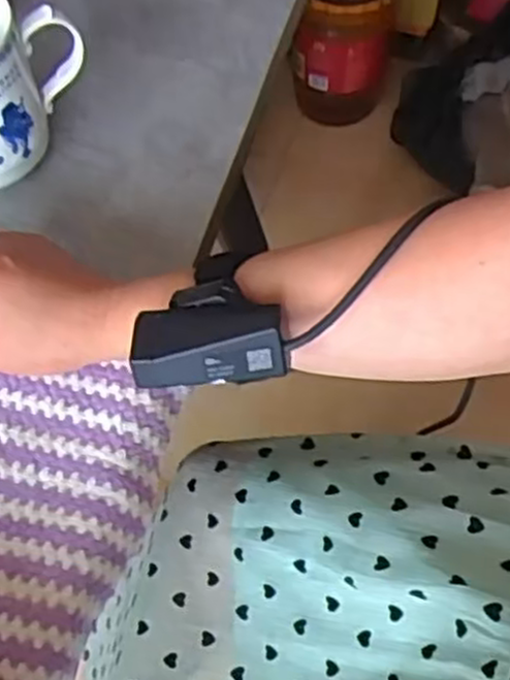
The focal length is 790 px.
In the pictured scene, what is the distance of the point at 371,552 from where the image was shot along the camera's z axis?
478 mm

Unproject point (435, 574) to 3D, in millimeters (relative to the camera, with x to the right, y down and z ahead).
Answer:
(103, 134, 448)

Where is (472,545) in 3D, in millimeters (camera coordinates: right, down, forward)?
(126, 120, 458)

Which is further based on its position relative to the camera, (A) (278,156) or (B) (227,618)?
(A) (278,156)

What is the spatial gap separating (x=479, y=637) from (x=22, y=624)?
240 millimetres

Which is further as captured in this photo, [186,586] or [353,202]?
[353,202]

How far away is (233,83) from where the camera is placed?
0.541 m

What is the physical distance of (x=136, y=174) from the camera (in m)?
0.509

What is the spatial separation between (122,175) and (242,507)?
9.42 inches

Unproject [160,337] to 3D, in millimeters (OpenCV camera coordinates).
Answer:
(-43, -1, 356)

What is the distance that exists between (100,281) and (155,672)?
286mm

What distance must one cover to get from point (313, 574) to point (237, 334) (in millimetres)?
234

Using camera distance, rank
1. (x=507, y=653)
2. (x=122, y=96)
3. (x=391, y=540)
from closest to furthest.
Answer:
(x=507, y=653)
(x=391, y=540)
(x=122, y=96)

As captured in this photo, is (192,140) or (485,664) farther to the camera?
(192,140)

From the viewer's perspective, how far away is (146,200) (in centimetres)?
49.8

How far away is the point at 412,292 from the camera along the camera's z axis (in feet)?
1.123

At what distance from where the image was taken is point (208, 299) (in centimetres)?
36.4

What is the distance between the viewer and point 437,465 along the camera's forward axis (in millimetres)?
511

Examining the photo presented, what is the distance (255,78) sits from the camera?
0.543 metres

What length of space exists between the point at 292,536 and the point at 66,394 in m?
0.190

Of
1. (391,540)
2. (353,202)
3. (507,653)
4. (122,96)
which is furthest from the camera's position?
(353,202)

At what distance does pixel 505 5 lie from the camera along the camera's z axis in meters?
1.211

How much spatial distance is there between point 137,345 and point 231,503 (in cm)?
23.0
